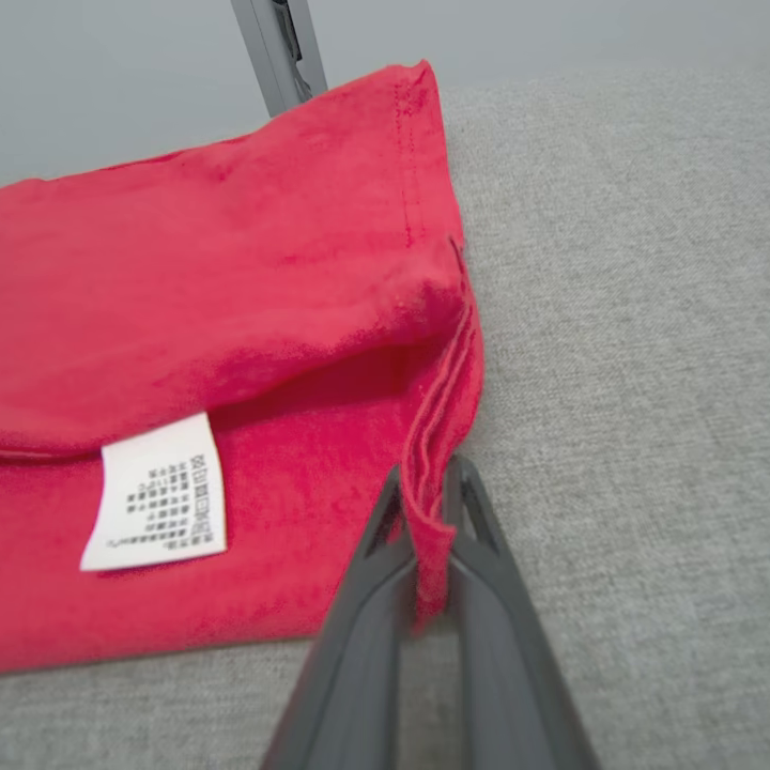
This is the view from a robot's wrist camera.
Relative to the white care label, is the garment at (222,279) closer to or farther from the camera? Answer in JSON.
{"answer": "farther"}
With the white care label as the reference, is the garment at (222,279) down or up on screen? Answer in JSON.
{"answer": "up"}
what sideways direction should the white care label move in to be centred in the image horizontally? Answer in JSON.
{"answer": "right"}
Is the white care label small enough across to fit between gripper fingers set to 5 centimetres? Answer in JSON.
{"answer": true}
